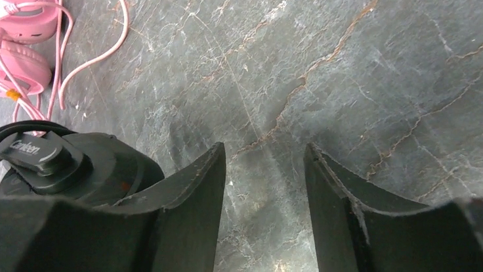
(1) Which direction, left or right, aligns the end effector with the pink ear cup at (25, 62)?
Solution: Left!
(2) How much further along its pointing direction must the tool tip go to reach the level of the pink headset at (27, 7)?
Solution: Estimated 21.9 cm.
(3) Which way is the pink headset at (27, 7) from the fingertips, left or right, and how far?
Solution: Roughly 27.6 cm to the left.
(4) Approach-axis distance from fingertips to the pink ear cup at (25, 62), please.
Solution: I'd say 17.9 cm.
